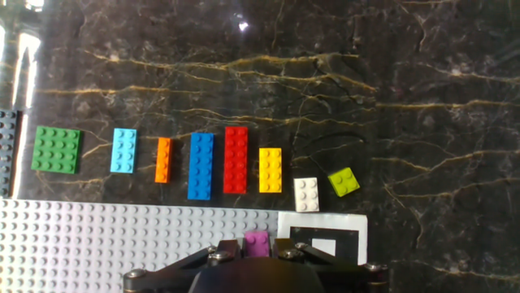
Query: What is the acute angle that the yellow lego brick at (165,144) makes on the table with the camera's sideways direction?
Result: 87°
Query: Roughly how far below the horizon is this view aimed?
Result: 87°
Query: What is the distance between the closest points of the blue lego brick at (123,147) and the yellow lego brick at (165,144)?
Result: 1.7cm
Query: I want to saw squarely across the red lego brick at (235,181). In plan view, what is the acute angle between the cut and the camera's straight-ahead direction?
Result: 88°
